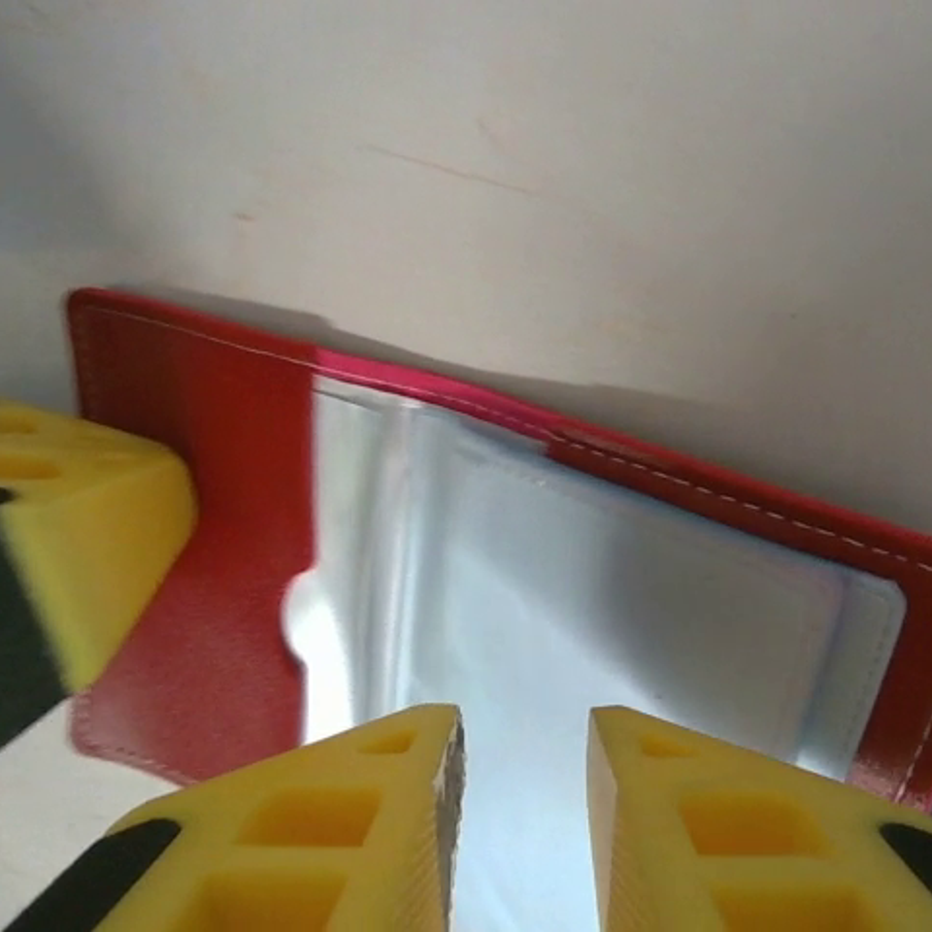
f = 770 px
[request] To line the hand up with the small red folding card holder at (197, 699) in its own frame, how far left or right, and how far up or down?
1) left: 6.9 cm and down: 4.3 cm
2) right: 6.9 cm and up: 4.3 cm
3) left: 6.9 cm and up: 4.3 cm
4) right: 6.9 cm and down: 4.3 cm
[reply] 1
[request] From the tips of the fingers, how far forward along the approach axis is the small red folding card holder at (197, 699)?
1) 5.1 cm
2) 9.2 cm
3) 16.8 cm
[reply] 1
